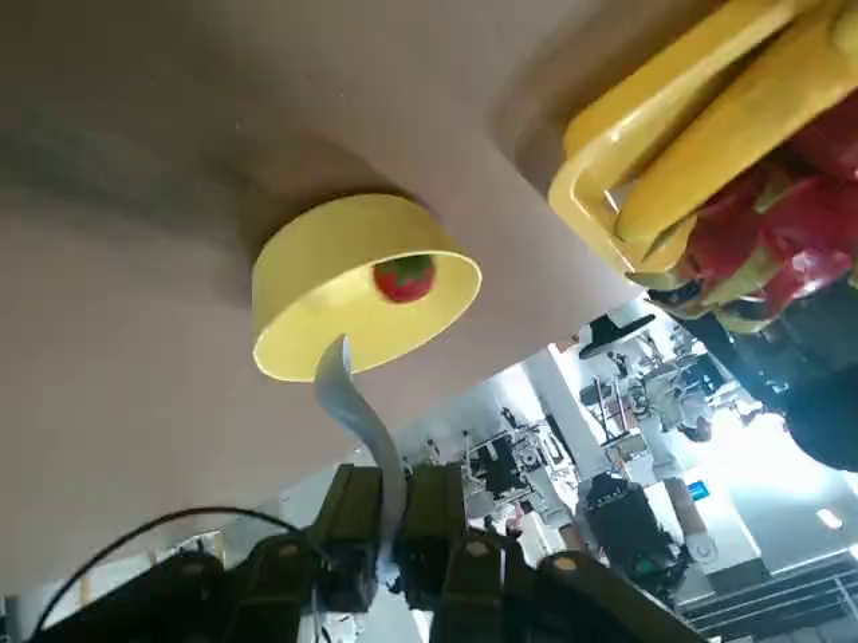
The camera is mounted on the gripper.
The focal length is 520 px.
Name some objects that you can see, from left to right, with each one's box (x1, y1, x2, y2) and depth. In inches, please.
- yellow bowl: [252, 194, 481, 382], 8.2 in
- red strawberry: [373, 255, 436, 303], 10.5 in
- yellow banana: [548, 0, 820, 272], 9.0 in
- yellow banana: [614, 0, 858, 241], 8.7 in

